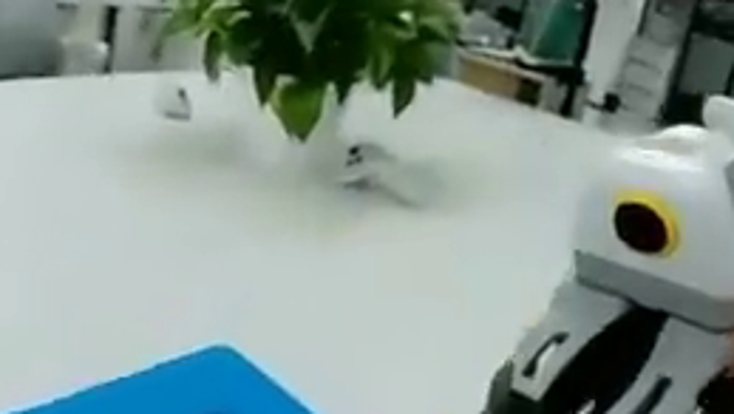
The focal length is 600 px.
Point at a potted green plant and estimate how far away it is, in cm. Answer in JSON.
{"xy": [324, 21], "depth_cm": 65.2}
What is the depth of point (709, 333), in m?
0.209
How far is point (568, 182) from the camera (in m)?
1.064
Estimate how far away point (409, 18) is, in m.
0.715
